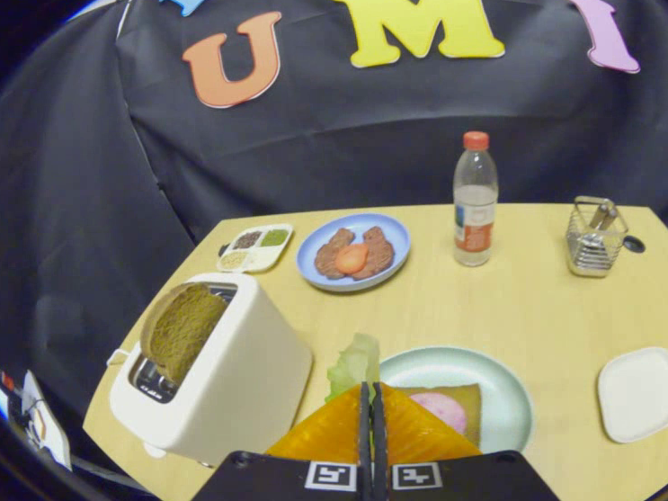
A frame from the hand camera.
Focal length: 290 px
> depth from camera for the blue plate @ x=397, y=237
around 0.517 m
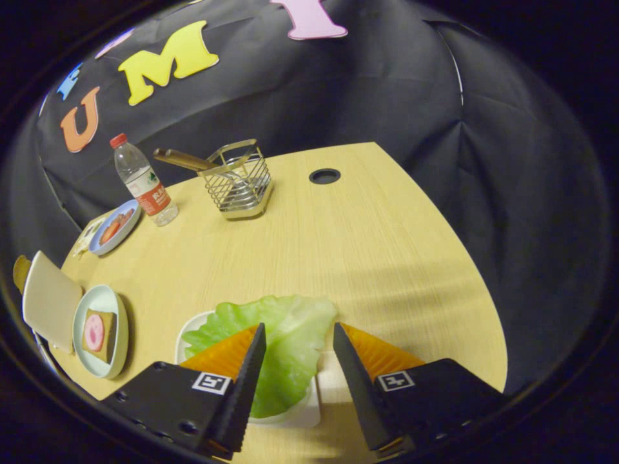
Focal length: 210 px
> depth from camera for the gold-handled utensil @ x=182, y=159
around 0.194 m
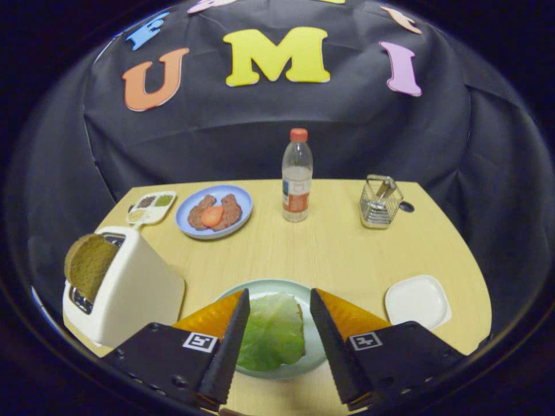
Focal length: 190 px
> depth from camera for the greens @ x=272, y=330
around 0.204 m
